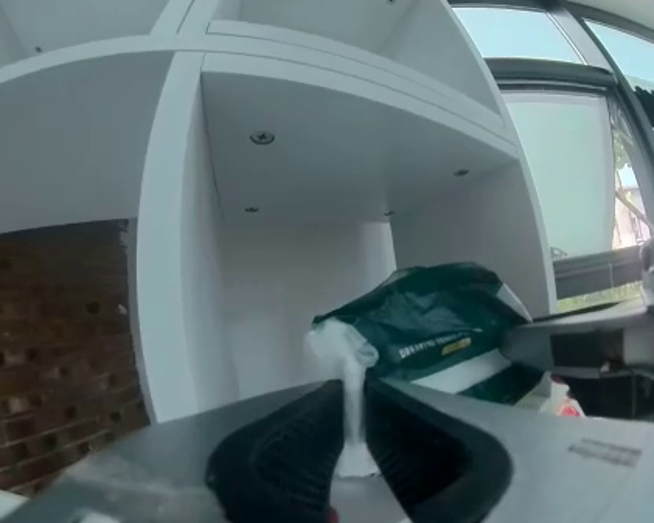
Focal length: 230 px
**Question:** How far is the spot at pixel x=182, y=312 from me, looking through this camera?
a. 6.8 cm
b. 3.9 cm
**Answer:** a

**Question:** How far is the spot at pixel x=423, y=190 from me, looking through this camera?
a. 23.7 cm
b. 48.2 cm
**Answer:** a

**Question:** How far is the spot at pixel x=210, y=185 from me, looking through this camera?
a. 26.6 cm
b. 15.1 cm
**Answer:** b

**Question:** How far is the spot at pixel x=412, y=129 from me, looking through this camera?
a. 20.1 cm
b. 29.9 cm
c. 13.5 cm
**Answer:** c

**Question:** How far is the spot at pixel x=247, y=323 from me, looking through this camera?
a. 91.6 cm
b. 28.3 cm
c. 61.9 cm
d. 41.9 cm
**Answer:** b

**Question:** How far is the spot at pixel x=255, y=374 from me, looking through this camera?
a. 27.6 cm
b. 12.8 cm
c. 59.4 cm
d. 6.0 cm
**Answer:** a

